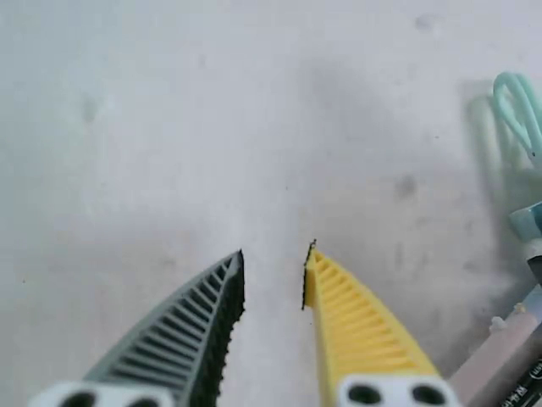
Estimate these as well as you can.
The depth gap between point (206, 301) and the farther point (191, 151) is 110 mm.
Out of point (113, 76) and point (534, 386), closest to the camera is point (534, 386).
Point (338, 78) and point (279, 377) sit about 168 mm from each other.
Between point (338, 78) and point (279, 377), the one that comes first in depth is point (279, 377).
From the lens, point (477, 294) is about 191 mm away.
